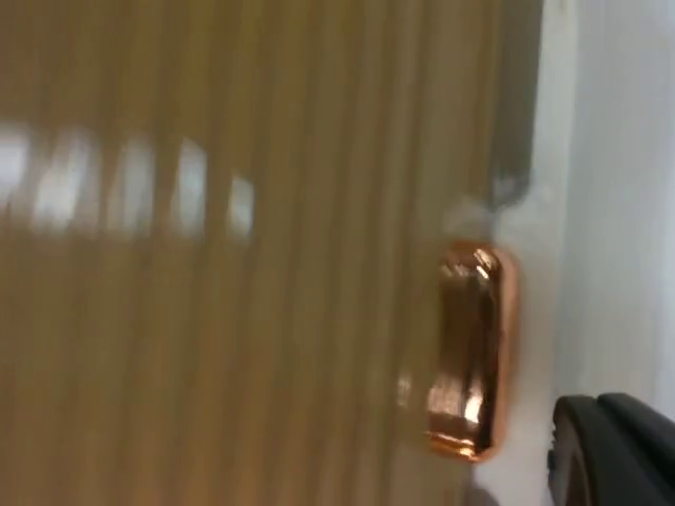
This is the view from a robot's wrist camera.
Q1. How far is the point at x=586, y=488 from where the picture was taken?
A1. 11.1 centimetres.

